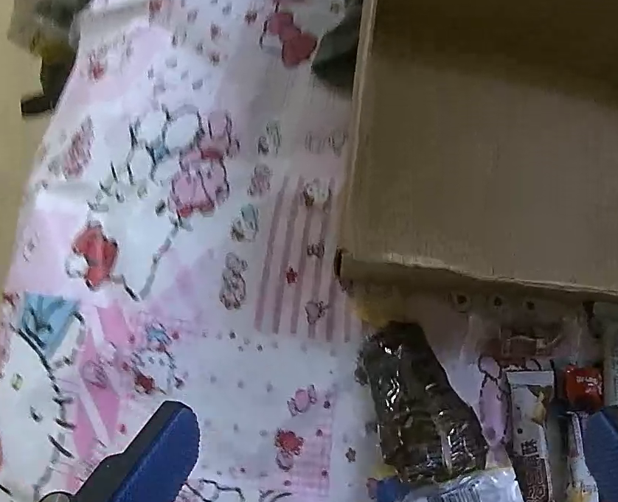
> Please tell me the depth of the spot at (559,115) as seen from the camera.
Roughly 272 mm
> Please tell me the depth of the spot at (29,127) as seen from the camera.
Roughly 928 mm
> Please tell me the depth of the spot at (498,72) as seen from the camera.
Roughly 277 mm
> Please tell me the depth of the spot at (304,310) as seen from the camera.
Roughly 249 mm
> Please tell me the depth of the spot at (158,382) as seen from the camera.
Roughly 230 mm
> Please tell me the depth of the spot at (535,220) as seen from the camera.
Roughly 259 mm
